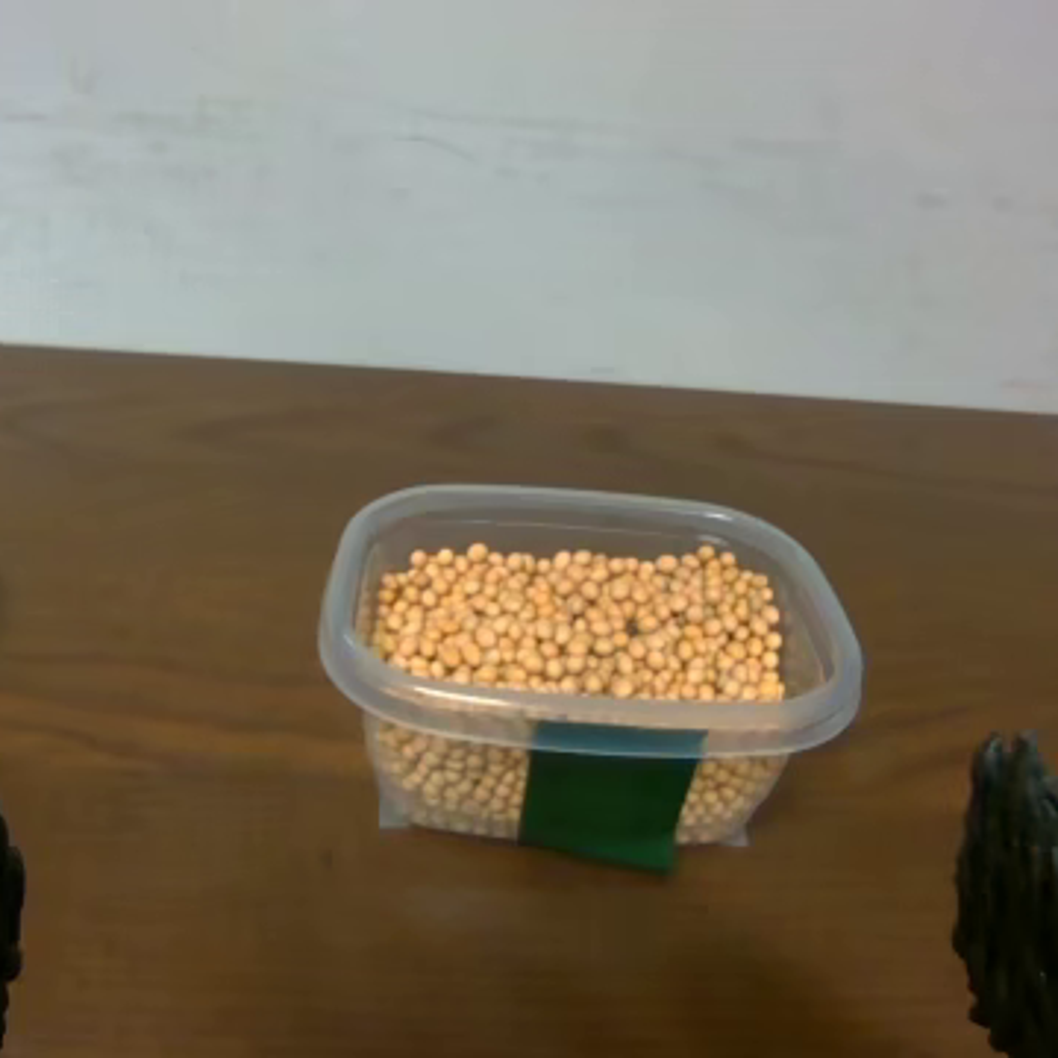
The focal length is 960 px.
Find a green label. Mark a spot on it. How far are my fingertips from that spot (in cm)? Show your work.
Where the fingertips would meet: pixel (462, 873), depth ≈ 9.5 cm
Green label: pixel (601, 812), depth ≈ 28.2 cm
Forward = object depth − fingertip depth = 28.2 − 9.5 = 18.7 cm
Right of the fingertips ≈ 4.1 cm
Down from the fingertips ≈ 5.1 cm
Straight-line distance = √(forward² + right² + down²) = √(18.7² + 4.1² + 5.1²) = 19.8 cm
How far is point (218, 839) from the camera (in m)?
0.30
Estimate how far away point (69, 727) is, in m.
0.33
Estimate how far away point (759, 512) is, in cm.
48.9
